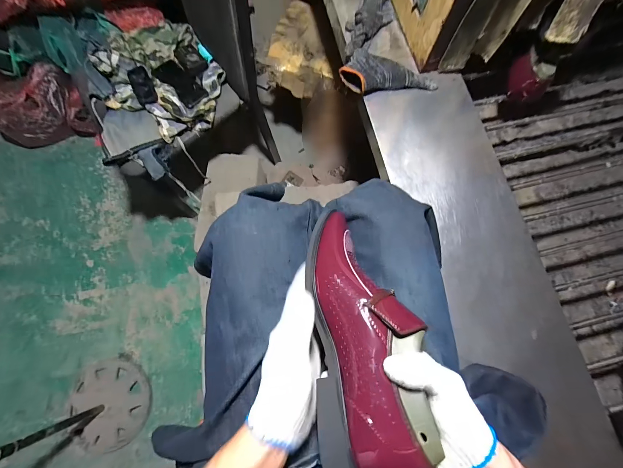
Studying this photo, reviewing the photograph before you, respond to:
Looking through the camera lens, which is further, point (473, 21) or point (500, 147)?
point (500, 147)

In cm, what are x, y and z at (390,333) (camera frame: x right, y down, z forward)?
(7.7, 9.8, 27.8)

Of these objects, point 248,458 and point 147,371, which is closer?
point 248,458

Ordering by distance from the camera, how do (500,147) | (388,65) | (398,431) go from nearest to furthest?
(398,431) → (388,65) → (500,147)

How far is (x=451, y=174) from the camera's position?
511 mm

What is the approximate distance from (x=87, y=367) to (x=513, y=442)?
133.2cm

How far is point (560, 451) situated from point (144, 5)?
70.66 inches

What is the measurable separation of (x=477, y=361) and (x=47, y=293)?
151.0 centimetres

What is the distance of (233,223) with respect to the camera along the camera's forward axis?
0.383 metres

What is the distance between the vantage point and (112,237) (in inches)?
47.45

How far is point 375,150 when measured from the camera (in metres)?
0.560

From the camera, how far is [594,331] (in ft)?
1.970

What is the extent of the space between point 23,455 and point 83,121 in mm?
1281

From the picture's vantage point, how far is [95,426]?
99.8cm

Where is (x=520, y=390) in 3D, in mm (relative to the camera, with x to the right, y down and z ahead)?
(290, 217, 393)

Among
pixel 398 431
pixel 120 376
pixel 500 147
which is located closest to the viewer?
pixel 398 431

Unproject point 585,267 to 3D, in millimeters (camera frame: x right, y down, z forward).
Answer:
(615, 75, 634)

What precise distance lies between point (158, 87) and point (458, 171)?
2.674ft

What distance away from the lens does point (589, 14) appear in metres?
0.436

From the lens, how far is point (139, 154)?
2.623ft

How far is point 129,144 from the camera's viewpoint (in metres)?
0.777

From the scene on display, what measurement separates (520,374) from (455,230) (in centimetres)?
24.3

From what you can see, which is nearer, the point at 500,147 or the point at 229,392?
the point at 229,392
